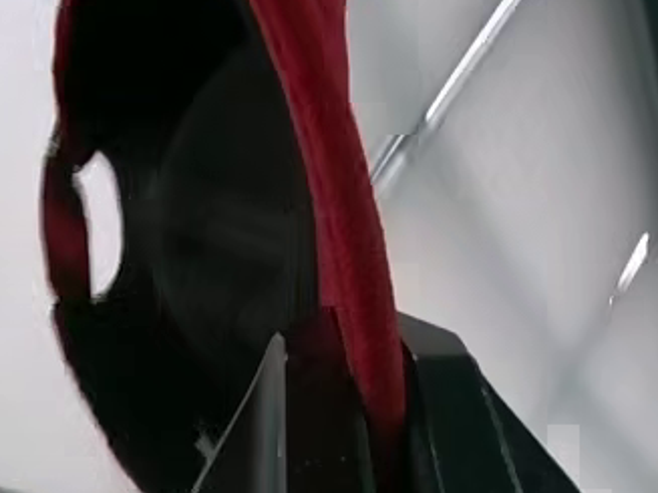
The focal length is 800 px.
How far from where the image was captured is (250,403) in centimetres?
7.4

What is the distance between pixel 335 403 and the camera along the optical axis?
7.1cm

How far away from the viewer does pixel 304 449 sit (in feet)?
0.215

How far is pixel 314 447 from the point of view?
0.066 meters

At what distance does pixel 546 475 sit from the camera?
0.066 meters

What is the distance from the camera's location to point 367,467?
0.065 meters

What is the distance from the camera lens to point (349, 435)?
0.067 m

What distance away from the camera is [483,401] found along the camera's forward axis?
72 millimetres
